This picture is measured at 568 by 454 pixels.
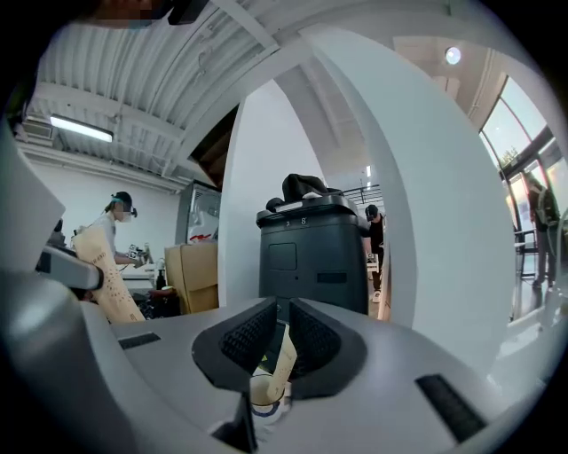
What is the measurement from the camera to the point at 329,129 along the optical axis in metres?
3.843

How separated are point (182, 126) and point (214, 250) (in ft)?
6.685

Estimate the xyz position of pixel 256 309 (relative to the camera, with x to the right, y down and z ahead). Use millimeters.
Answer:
(-20, 54, 85)

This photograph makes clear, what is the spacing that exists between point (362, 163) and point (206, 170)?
6023 millimetres

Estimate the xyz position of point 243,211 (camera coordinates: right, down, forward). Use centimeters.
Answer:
(-26.9, -12.8, 86.0)

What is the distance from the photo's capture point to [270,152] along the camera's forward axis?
1217 millimetres

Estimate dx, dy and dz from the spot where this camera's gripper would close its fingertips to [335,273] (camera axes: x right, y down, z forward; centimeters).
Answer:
(20.9, 11.4, 38.9)

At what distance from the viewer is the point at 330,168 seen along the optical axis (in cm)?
565.2

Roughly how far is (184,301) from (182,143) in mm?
2049

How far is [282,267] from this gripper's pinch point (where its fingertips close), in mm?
513

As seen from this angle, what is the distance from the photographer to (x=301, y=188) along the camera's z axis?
0.678 metres

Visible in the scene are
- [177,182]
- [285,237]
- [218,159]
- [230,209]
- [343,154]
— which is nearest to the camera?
[285,237]

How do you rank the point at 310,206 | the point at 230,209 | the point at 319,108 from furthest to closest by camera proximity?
the point at 319,108 > the point at 230,209 > the point at 310,206

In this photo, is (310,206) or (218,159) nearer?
(310,206)

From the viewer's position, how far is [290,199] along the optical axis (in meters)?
0.685

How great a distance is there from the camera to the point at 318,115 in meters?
3.173

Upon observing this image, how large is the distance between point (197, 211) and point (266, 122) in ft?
4.175

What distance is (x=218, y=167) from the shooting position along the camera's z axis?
2029mm

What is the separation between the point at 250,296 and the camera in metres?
0.807

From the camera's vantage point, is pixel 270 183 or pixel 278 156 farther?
pixel 278 156

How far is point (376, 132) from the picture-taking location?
0.208 m

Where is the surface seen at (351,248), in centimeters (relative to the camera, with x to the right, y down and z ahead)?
(26.6, 7.1, 50.5)

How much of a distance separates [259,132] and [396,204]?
4.391ft

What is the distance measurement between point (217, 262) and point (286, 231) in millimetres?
490

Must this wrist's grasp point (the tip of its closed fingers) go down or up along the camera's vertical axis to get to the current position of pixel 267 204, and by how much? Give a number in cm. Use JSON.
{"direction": "up", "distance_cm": 16.9}

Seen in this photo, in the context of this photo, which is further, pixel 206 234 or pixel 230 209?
pixel 206 234

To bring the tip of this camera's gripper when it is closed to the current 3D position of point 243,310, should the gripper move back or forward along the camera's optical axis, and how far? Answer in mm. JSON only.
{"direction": "back", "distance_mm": 28}
